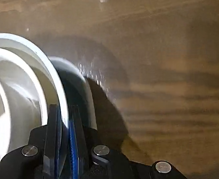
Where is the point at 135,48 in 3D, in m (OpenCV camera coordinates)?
(0.026, -0.039, 0.192)

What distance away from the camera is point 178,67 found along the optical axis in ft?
0.59

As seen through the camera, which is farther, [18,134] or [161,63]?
[161,63]

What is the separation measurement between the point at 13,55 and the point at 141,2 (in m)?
0.15

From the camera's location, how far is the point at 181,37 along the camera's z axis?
0.19m

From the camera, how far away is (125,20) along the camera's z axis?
20.2cm

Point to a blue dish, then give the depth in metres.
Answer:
[73,93], 0.178 metres

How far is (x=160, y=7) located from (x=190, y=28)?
0.130ft

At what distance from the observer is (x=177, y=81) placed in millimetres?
176

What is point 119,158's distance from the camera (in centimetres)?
8.0

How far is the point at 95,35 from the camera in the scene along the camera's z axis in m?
0.20

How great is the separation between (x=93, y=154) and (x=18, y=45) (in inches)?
3.46

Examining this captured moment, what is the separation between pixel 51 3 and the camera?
0.739 ft

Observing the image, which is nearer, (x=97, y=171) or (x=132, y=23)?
(x=97, y=171)

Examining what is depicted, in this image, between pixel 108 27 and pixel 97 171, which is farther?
pixel 108 27

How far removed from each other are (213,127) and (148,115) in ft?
0.20

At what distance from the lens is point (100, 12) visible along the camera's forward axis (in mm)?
210

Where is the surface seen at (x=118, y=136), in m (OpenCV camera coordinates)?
(0.009, 0.040, 0.171)
